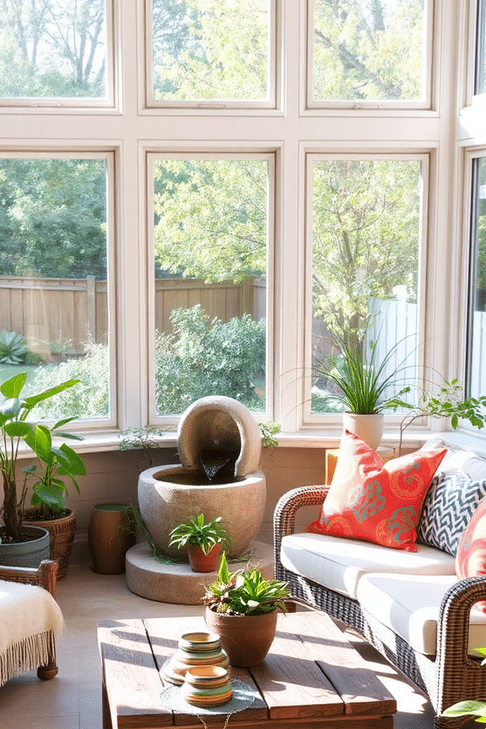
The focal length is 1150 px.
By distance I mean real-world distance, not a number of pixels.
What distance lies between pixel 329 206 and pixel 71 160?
142 cm

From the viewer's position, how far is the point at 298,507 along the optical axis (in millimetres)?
5248

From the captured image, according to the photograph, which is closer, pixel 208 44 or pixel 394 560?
pixel 394 560

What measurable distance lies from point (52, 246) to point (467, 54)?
2.42 meters

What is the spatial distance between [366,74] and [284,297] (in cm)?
127

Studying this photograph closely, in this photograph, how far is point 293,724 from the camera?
3.29 metres

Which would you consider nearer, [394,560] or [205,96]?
[394,560]

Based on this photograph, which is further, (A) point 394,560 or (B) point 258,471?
(B) point 258,471

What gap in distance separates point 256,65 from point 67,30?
1.02 meters

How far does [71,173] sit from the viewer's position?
6265 millimetres

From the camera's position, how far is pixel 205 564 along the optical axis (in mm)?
5566

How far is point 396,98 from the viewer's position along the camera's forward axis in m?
6.37

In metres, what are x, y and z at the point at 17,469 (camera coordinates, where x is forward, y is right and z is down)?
(6.07, -1.20, 0.56)

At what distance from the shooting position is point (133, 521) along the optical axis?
6138 millimetres

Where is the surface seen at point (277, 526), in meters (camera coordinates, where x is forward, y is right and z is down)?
(5.24, 0.16, 0.74)

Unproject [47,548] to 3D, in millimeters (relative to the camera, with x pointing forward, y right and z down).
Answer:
(5382, -926, 872)

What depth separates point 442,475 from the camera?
497 cm

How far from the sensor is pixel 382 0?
631 cm

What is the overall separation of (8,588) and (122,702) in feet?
4.55

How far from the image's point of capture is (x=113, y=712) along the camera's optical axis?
3.23 meters

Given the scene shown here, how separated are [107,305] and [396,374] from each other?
165cm
